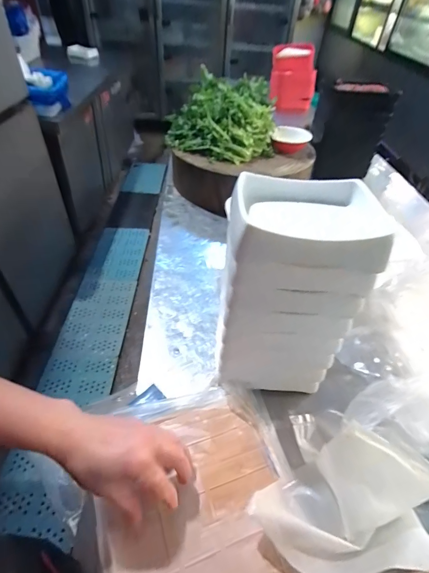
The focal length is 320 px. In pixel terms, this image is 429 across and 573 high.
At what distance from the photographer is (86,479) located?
0.292 metres

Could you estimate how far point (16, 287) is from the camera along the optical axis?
1.360 m

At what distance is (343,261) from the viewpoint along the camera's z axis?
307 millimetres

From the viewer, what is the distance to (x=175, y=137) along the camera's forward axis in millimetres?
890

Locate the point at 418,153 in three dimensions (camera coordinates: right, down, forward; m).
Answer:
(0.995, -0.649, 1.538)

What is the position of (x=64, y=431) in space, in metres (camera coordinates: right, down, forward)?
(-0.141, 0.136, 0.295)

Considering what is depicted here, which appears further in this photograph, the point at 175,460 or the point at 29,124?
the point at 29,124

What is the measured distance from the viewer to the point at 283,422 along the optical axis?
1.514ft

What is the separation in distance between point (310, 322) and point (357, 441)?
0.127 meters

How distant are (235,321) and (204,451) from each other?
0.173m

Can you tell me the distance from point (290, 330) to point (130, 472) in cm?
22.3

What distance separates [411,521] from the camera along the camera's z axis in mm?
328

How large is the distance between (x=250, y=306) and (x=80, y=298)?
144.5 centimetres

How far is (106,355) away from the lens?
1361 mm

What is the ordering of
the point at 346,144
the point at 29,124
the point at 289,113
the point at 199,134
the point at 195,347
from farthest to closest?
the point at 289,113
the point at 29,124
the point at 346,144
the point at 199,134
the point at 195,347

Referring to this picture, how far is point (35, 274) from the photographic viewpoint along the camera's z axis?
1.356 meters

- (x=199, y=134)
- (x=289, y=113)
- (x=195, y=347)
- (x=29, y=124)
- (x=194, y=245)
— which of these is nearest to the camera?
(x=195, y=347)

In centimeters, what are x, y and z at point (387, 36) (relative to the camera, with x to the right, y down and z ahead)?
(106.5, -153.7, 193.9)

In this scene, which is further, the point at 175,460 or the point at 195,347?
the point at 195,347

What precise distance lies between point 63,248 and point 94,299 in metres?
0.351

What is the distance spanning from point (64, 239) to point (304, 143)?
0.979 m

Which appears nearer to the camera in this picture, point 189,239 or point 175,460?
point 175,460

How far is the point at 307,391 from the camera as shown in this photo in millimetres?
473
